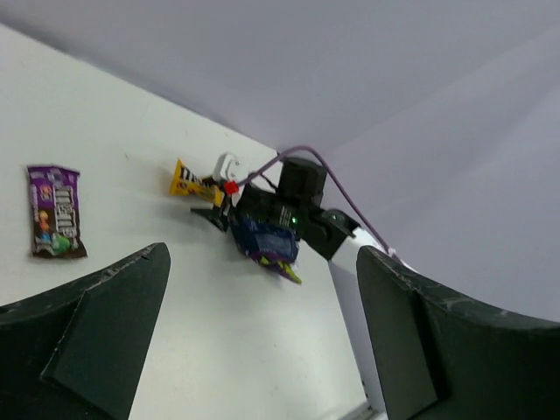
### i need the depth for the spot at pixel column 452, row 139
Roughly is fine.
87 cm

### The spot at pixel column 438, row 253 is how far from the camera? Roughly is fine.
86 cm

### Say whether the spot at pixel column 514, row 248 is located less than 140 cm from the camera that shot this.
Yes

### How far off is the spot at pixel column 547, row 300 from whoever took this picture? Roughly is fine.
71 cm

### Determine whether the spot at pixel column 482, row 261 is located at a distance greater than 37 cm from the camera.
Yes

